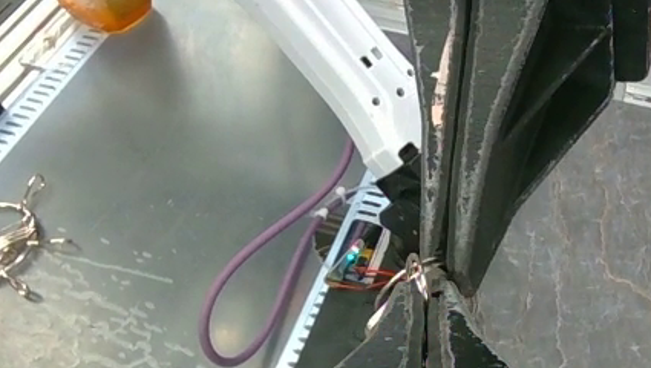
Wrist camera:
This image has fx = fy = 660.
the spot at pixel x=209, y=200/the spot at pixel x=469, y=55 farther from lens: spot at pixel x=209, y=200
the spot at pixel x=141, y=181 distance to camera (cm): 64.4
the spot at pixel x=107, y=3 z distance from camera (cm): 74.0
the spot at pixel x=625, y=301 depth (from camera) (cm): 50.7
the spot at pixel x=34, y=321 observed depth (cm): 56.9
the spot at pixel x=441, y=140 observed depth (cm): 15.6
3D dist the spot at pixel x=209, y=200 to the spot at pixel x=107, y=3 (cm): 26.1
direct distance the spot at pixel x=625, y=301–the spot at pixel x=441, y=140 (cm): 42.6
